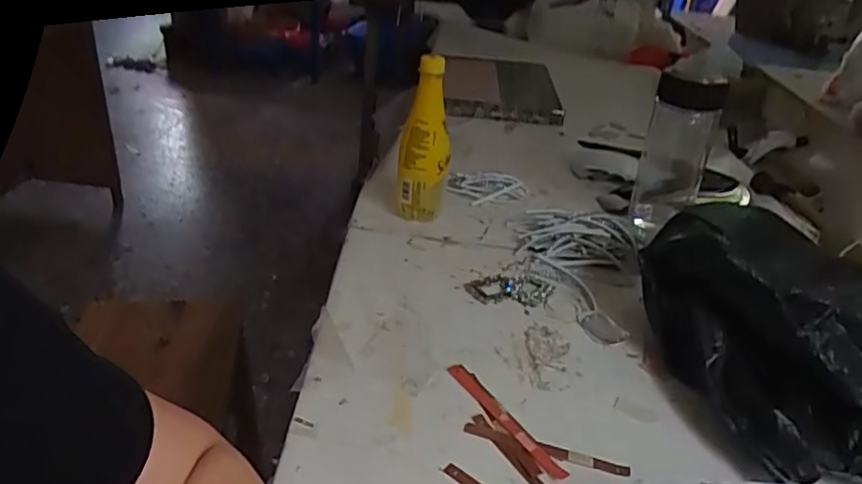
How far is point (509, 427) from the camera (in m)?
0.534
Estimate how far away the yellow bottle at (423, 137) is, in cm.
78.6
